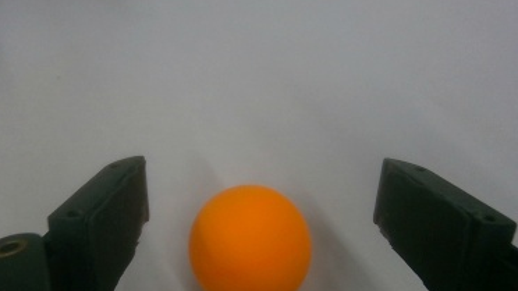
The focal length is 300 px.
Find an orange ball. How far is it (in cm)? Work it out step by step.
Position in the image: (249, 238)
Edges: (190, 248), (309, 248)
Size in pixels = 309 − 190 = 119 px
True size ≈ 3.7 cm
Depth = focal length × true size ÷ size in pixels = 300 × 3.7 ÷ 119 = 9.3 cm
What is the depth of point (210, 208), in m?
0.097
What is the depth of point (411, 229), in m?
0.081
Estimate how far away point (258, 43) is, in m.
0.183
